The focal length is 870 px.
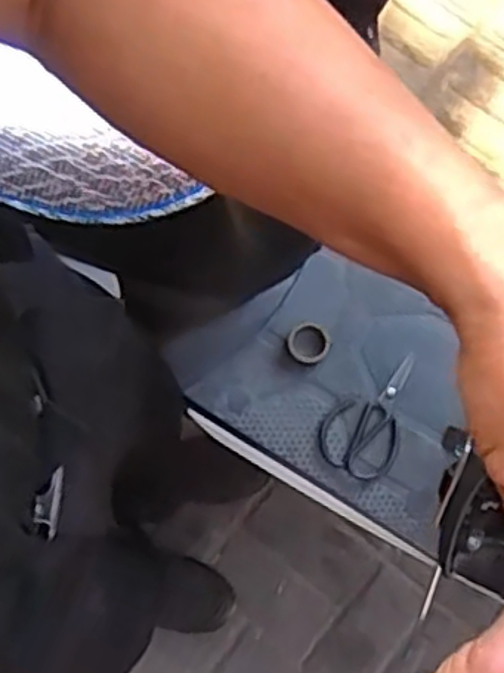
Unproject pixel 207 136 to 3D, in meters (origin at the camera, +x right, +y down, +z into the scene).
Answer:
(-0.016, -0.072, 0.316)

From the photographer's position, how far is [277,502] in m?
1.277

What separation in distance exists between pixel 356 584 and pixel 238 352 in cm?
47.8

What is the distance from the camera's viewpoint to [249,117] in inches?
12.04

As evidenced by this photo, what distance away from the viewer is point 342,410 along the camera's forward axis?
965 millimetres

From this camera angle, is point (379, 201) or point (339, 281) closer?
point (379, 201)

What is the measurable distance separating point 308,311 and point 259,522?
42.7 cm

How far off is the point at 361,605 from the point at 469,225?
3.531 feet

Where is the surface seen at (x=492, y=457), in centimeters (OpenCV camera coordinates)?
(8.5, 4.3, 30.2)

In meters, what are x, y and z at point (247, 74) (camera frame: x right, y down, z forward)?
(-0.001, -0.090, 0.301)

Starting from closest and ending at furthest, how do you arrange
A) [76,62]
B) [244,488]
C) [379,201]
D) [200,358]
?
[379,201], [76,62], [200,358], [244,488]

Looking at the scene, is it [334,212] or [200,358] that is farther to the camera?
[200,358]

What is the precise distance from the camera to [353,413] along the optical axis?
0.965m

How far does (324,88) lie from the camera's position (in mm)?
298

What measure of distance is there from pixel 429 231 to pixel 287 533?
1.038m

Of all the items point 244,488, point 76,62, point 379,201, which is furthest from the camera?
point 244,488

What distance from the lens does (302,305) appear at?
0.970 meters

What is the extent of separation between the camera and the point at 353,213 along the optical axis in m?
0.305

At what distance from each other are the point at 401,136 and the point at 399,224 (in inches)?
1.15

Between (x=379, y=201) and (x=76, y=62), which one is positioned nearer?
(x=379, y=201)

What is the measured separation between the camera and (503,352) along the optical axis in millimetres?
287

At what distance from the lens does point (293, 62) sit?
0.979 ft

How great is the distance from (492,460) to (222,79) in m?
0.163
